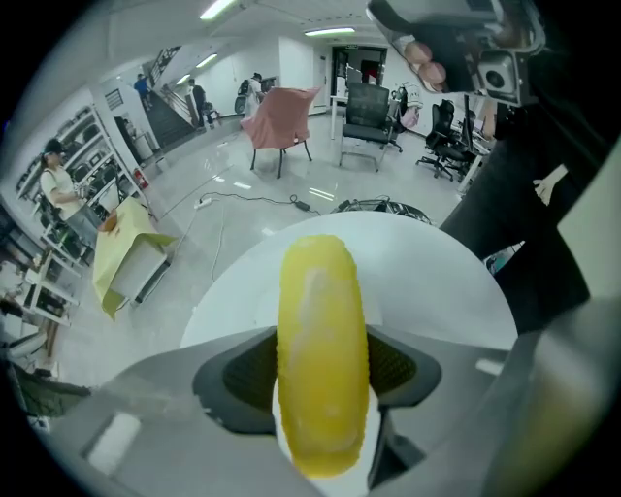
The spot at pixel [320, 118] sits 308.5 centimeters from the camera.
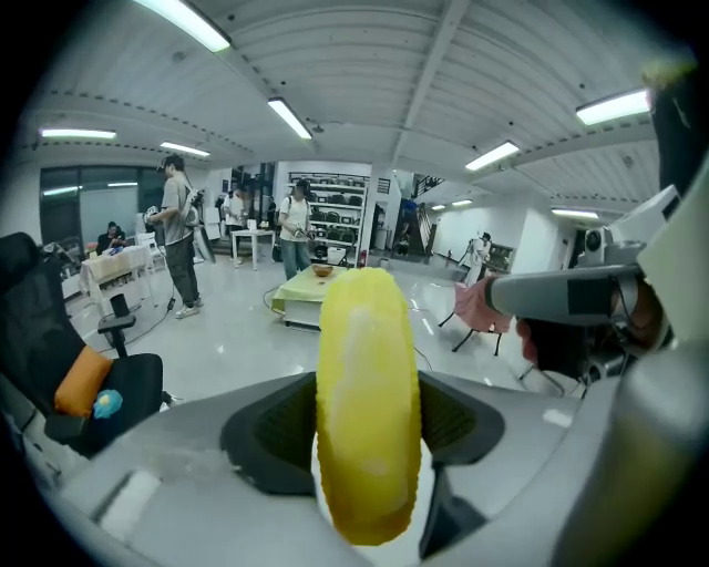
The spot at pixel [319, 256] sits 377.7 centimeters from the camera.
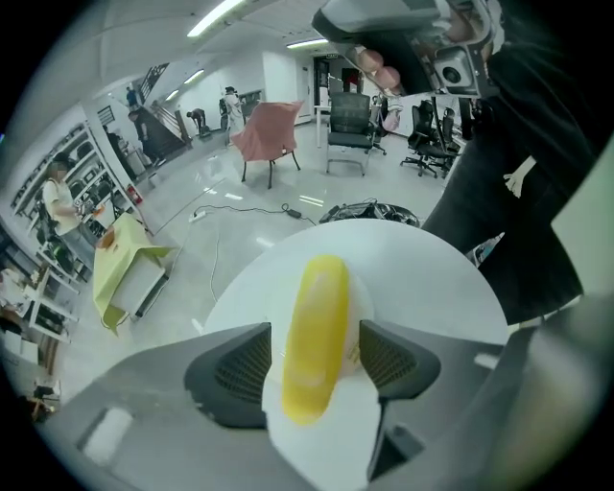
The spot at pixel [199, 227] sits 120.5 centimeters from the camera.
